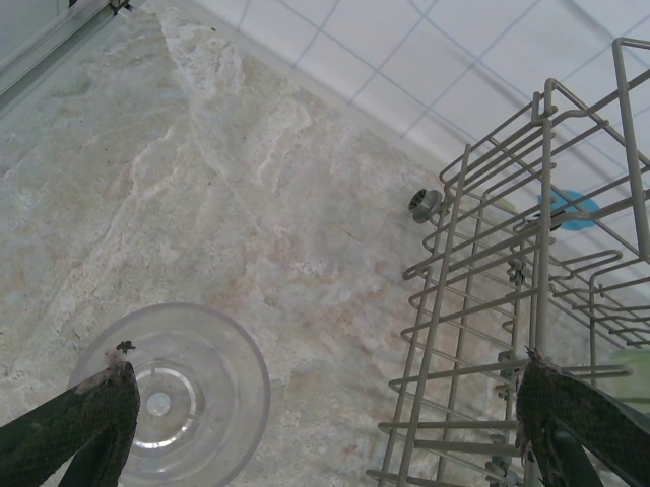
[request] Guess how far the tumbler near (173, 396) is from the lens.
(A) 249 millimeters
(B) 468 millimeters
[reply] (A) 249 millimeters
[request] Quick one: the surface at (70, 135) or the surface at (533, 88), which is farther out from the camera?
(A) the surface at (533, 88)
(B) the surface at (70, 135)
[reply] (A) the surface at (533, 88)
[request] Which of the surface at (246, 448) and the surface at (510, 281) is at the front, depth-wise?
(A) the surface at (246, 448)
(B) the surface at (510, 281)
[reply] (A) the surface at (246, 448)
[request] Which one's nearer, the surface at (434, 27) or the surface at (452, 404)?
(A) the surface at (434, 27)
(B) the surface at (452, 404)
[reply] (B) the surface at (452, 404)
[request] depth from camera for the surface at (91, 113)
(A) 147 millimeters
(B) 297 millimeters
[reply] (B) 297 millimeters
